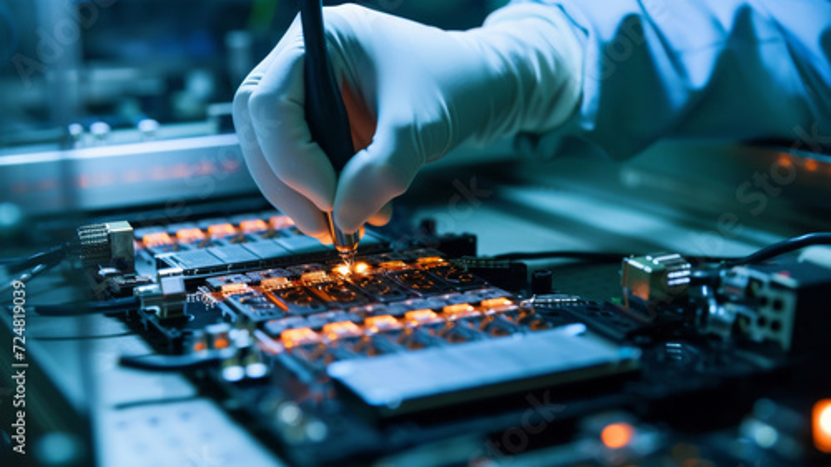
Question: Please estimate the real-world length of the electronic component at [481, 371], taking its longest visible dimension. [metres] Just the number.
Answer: 0.135

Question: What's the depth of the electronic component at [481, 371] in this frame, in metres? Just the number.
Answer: 0.611

